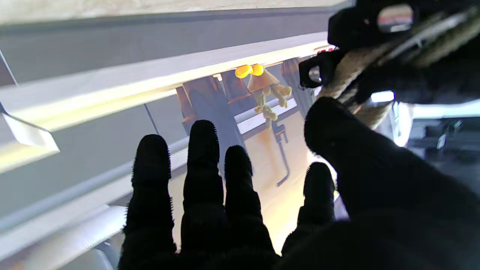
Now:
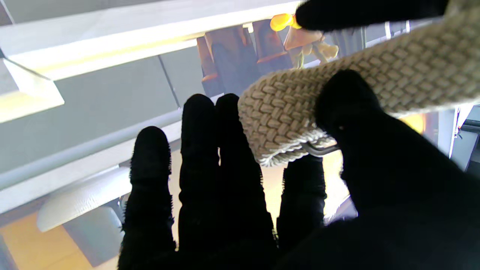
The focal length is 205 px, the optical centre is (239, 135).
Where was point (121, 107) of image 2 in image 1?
[111, 149]
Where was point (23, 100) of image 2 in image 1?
[19, 150]
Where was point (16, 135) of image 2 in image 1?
[9, 183]
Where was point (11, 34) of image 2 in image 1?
[13, 93]
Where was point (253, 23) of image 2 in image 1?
[221, 73]
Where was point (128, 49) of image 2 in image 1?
[118, 100]
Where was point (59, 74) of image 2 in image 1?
[56, 125]
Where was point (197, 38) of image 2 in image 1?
[176, 88]
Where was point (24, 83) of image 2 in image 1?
[22, 135]
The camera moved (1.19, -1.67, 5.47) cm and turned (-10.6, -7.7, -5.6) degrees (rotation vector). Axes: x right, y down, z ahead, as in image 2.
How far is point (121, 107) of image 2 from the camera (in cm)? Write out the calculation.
Match in image 1: (111, 149)
Lens distortion: small
With the camera's turn undone = (111, 149) rotated by (10.6, 7.7, 5.6) degrees = (147, 101)
Shift in x = 147 - 121 = 26 px
Pixels from centre = 147 - 239 = -92 px
Depth = (focal length × move right - pixels from centre × move ahead) / shift = (205 × 1.19 - (-92) × 5.47) / 26 = (243.95 - (-503.24)) / 26 = 747.19 / 26 = 28.7 cm
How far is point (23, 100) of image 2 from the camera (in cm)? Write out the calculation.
Match in image 1: (19, 150)
Lens distortion: too large to triangulate
Depth by eye ≈ 24.5 cm
